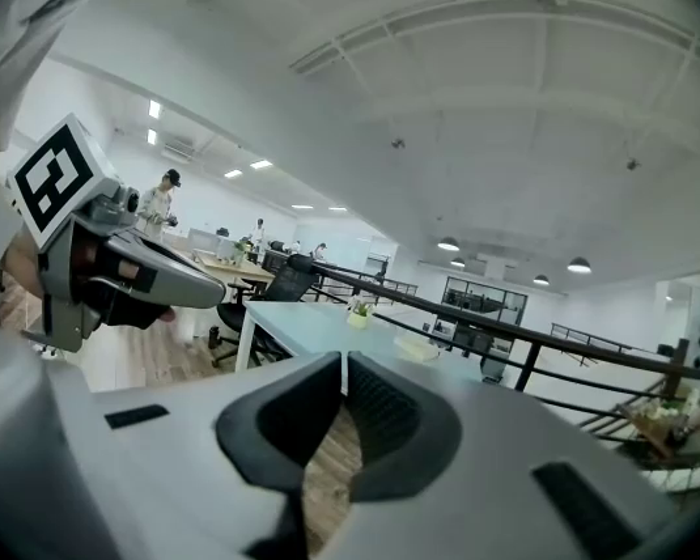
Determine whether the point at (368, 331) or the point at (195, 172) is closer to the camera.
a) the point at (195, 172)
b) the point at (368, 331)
b
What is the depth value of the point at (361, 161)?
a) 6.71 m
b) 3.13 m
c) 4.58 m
b
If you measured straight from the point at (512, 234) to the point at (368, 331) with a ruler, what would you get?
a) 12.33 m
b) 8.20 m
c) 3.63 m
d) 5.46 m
d
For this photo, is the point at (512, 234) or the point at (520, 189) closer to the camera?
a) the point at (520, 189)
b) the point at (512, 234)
a
